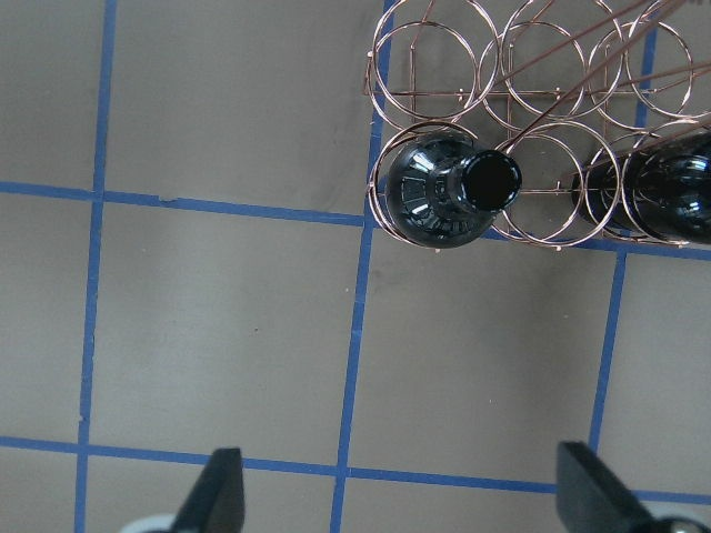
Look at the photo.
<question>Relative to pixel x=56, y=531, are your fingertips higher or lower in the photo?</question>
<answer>higher</answer>
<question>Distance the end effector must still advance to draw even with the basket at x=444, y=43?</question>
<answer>about 31.5 cm</answer>
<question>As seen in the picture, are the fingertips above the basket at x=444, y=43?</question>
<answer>no</answer>
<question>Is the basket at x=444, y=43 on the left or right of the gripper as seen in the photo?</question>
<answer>right</answer>
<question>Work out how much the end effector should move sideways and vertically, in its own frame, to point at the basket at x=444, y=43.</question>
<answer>6.4 cm right, 22.7 cm up</answer>
